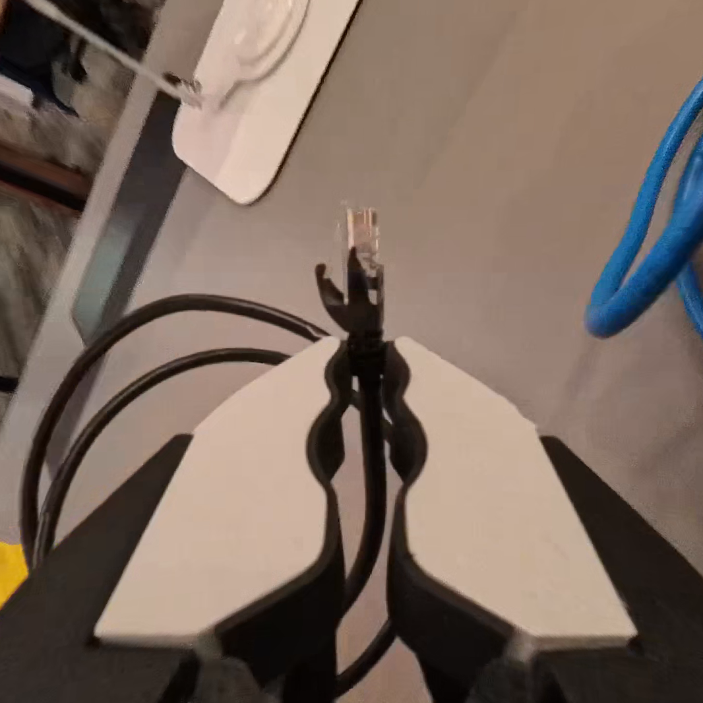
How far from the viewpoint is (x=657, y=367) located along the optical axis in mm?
177

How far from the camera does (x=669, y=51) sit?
19.8cm

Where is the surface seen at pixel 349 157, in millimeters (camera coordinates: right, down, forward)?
(-1, -108, 309)

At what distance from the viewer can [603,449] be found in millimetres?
183

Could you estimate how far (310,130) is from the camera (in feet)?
1.118

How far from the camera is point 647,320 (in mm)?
182

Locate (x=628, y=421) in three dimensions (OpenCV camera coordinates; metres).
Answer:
(0.096, 0.025, 0.179)

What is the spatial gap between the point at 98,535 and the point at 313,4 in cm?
37.4

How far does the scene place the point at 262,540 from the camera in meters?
0.073

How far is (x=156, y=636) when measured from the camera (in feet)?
0.202

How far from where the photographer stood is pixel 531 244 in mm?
220

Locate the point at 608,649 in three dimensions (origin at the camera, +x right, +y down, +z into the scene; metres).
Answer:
(0.030, 0.035, 0.058)

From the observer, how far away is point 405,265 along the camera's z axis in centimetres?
26.4

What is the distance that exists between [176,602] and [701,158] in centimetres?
20.2
